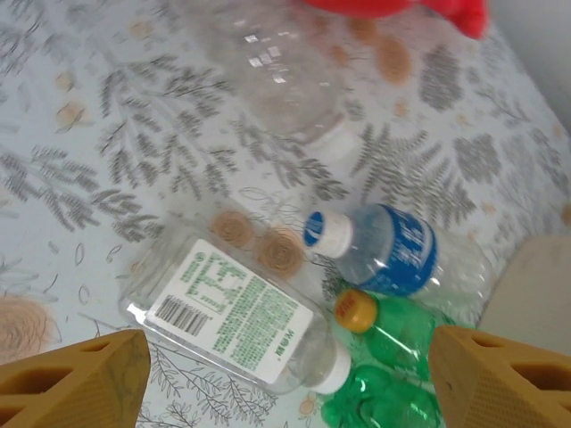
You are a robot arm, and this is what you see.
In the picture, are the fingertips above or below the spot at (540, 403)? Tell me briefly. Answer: The fingertips appear above the spot at (540, 403) in the picture.
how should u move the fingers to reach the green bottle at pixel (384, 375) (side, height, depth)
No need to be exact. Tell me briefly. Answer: Roughly 7 cm right, 15 cm down and 12 cm forward.
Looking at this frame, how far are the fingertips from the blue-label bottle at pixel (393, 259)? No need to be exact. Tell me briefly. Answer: Roughly 16 cm.
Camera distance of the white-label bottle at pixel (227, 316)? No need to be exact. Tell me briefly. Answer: Approximately 21 cm.
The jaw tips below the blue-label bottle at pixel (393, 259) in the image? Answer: Yes.
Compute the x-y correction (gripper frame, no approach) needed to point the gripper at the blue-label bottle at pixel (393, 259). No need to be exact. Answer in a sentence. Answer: The sideways and vertical offset from the gripper's axis to the blue-label bottle at pixel (393, 259) is 7 cm right and 5 cm down.
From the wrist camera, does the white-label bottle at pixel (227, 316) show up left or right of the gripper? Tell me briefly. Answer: Going by the photo, left.
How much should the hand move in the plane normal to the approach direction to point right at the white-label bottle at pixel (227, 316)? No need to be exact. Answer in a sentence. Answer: To center the white-label bottle at pixel (227, 316) on the tool axis, the gripper moves 3 cm left and 7 cm down.
